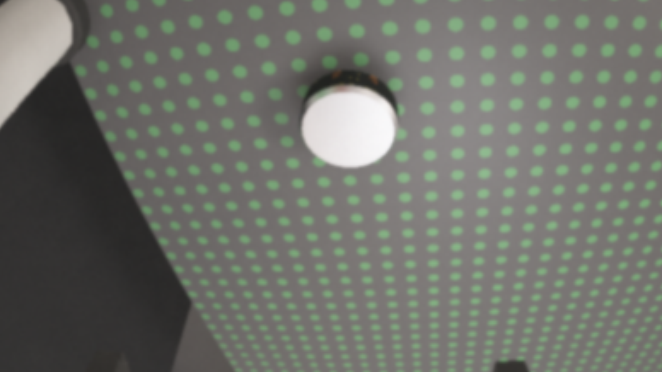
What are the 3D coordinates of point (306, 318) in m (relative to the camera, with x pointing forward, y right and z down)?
(0.695, -0.034, 0.179)

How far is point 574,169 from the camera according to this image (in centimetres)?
48.3

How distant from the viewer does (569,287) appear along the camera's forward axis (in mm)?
606

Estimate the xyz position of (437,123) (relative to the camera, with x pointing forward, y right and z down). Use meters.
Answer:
(0.466, 0.097, -0.057)

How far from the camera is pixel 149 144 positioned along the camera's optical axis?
20.23 inches

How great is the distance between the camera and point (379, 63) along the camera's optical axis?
43.1cm

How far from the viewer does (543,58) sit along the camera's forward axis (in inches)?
16.08

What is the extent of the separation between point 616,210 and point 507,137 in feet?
0.56

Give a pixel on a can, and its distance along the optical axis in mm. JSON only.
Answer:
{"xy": [348, 118], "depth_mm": 430}

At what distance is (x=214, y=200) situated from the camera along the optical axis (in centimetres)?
55.9

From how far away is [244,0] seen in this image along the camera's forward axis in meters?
0.40

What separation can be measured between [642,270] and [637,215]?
108mm

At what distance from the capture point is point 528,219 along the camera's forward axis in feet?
1.75
